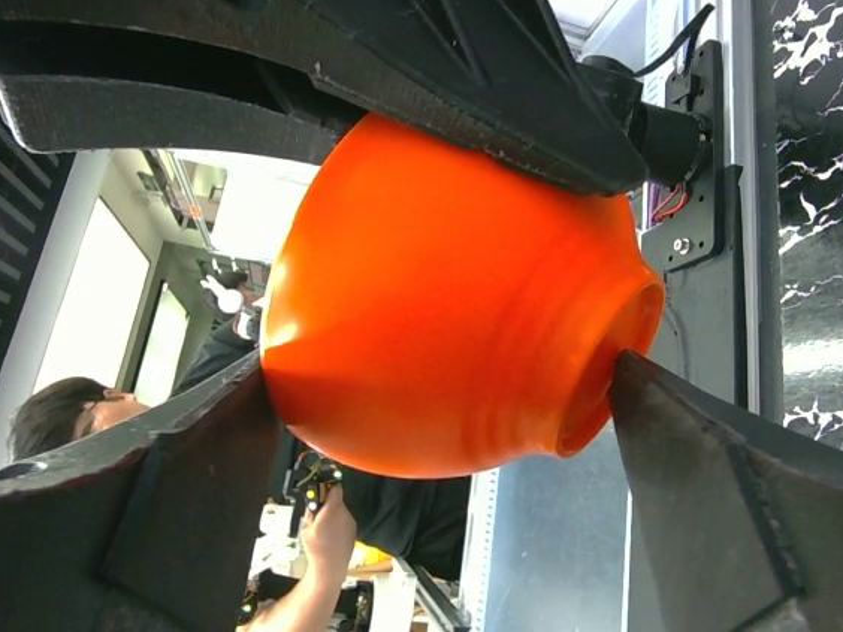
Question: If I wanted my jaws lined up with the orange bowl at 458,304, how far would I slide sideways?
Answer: right: 2mm

